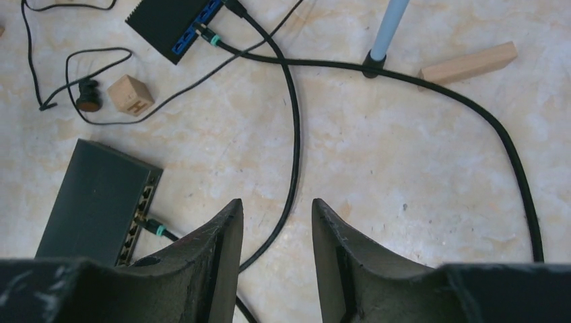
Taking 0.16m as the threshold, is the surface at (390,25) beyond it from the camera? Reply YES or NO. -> YES
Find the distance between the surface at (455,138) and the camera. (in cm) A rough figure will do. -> Approx. 27cm
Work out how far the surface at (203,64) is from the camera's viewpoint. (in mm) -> Approx. 326mm
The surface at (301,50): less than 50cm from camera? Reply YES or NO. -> YES
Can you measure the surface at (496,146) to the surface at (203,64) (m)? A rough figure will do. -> Approx. 0.31m
